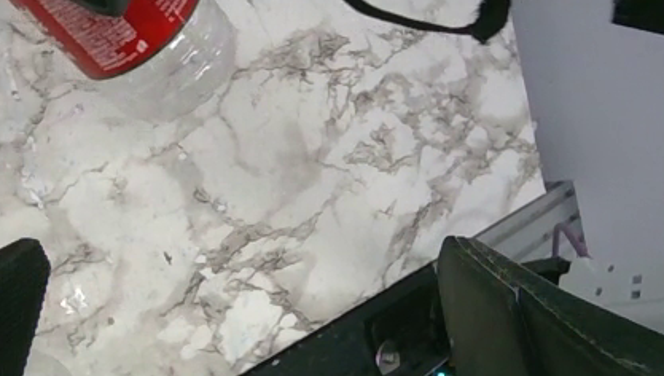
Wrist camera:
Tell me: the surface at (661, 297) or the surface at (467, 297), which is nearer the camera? The surface at (467, 297).
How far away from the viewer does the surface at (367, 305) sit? 568mm.
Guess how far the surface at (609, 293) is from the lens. 494mm.
